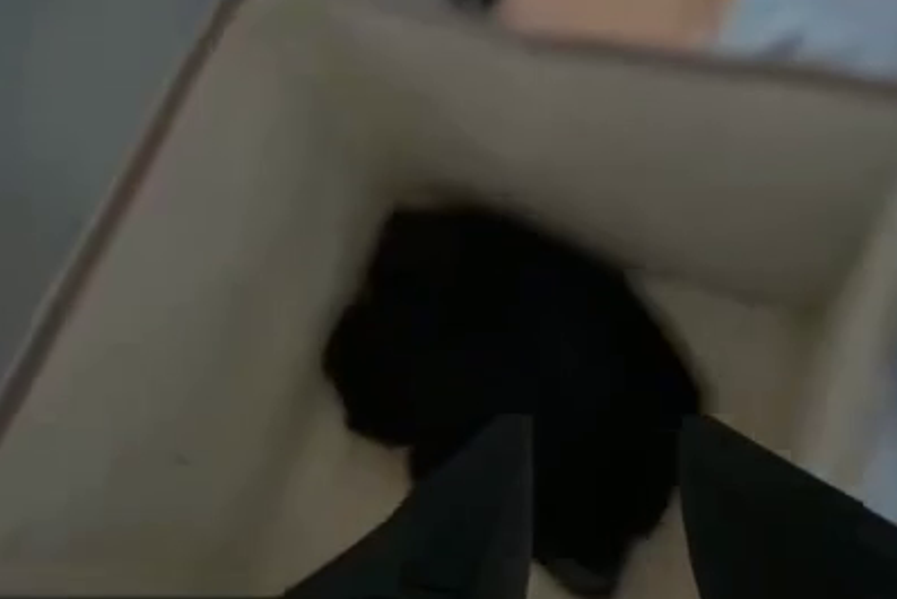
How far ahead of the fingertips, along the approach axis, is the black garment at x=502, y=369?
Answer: 25.8 centimetres.
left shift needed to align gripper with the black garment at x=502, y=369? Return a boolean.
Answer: True
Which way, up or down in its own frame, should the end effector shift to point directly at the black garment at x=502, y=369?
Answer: Down.
